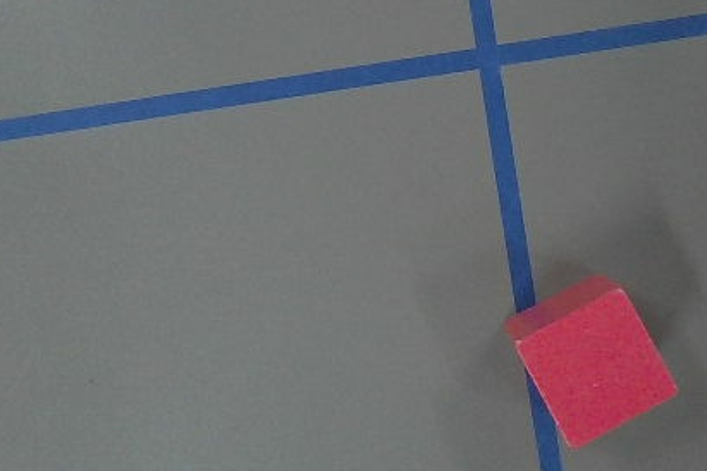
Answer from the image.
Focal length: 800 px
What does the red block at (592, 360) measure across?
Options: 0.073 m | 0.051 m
0.051 m
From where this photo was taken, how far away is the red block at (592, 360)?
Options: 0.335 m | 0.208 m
0.335 m
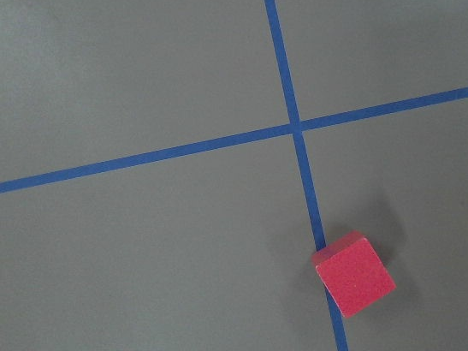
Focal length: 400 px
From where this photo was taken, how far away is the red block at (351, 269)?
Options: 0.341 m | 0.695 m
0.341 m
